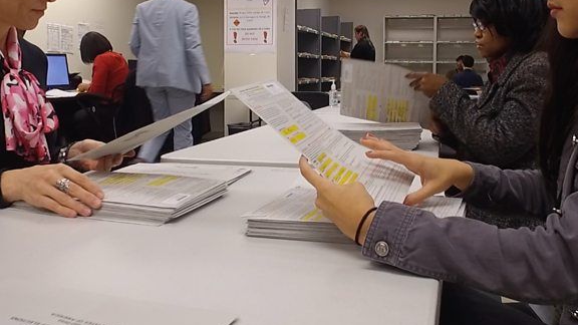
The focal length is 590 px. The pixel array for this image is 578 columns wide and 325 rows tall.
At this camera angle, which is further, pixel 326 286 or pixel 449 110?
pixel 449 110

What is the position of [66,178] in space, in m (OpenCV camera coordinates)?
(-0.39, 0.03, 1.05)

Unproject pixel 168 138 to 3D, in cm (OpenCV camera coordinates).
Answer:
(-100, -20, 491)

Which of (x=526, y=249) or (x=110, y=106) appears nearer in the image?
(x=526, y=249)

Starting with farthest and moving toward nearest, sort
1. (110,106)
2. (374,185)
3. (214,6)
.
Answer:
(214,6) > (110,106) > (374,185)

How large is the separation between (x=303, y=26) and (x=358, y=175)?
22.1ft

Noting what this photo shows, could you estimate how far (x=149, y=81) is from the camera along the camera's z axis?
192 inches

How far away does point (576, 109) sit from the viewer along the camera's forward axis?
957 mm

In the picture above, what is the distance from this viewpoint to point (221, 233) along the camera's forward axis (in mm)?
935

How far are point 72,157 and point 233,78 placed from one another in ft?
19.0

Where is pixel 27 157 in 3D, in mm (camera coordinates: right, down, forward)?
(-548, -12, 1267)

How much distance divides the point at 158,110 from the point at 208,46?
4.95 metres

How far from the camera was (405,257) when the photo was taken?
0.74 m

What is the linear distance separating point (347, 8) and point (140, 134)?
1033 centimetres

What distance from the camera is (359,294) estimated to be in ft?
2.25

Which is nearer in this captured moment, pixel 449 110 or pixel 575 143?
pixel 575 143

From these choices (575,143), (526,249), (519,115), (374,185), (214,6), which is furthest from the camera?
(214,6)

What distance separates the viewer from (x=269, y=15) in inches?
265

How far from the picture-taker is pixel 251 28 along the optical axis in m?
6.82

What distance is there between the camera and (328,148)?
3.30 ft

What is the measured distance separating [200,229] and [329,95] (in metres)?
3.56

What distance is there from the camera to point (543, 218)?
1.19 meters

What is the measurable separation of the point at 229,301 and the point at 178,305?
56mm
